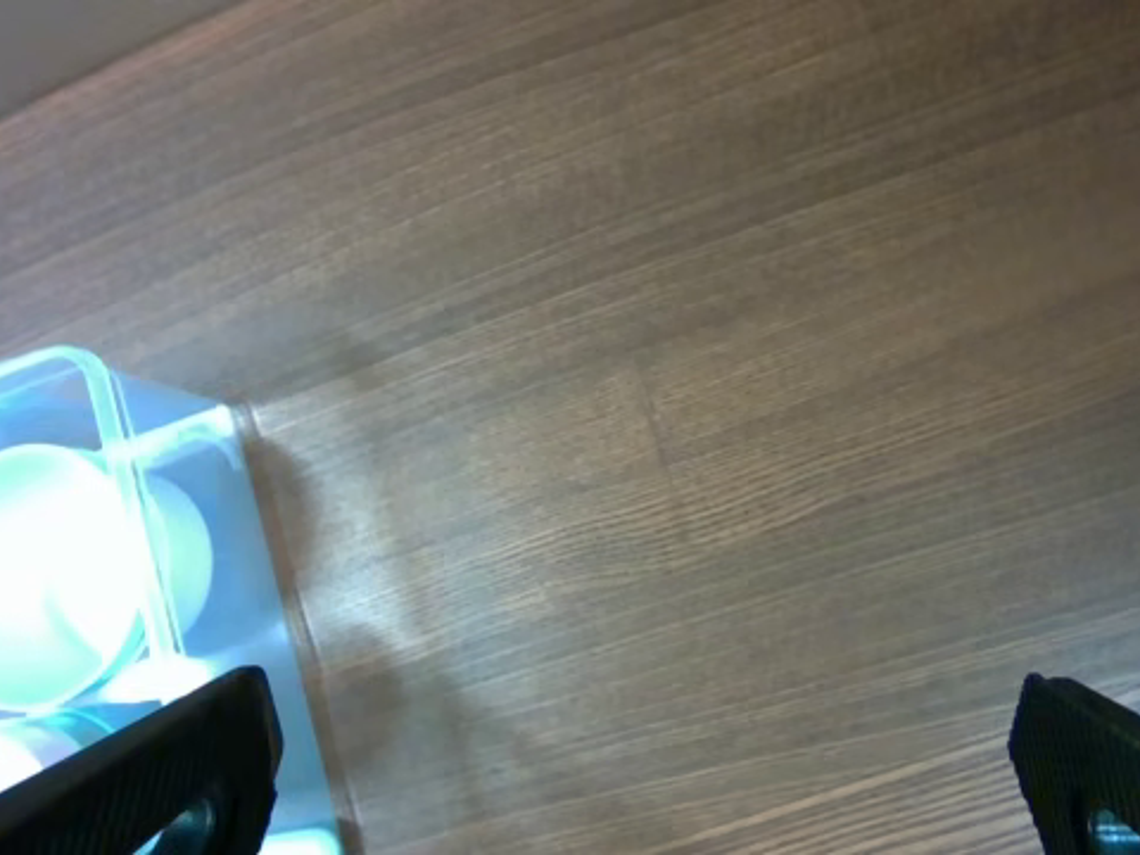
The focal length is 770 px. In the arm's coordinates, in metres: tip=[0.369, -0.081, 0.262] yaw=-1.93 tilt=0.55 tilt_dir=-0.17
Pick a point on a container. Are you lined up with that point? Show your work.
Container: at (98, 597)
Spot straight below the gripper: (735, 564)
Error right in the image ≈ -0.324 m
Error up in the image ≈ -0.020 m
Image right, in the arm's axes = (cos(yaw), sin(yaw)) = (cos(-1.93), sin(-1.93)) = (-0.352, -0.936)
Image up, in the arm's axes = (-sin(yaw), cos(yaw)) = (0.936, -0.352)
Move = error right × image right + error up × image up = -0.324 × (-0.352, -0.936) + (-0.020) × (0.936, -0.352) = (0.095, 0.310) m
Target = tip + move = (0.369, -0.081) + (0.095, 0.310) = (0.464, 0.229) m
Distance to move = √(0.095² + 0.310²) = 0.324 m
Lined up (within 0.02 m)? 0.324 ≥ 0.02, so no
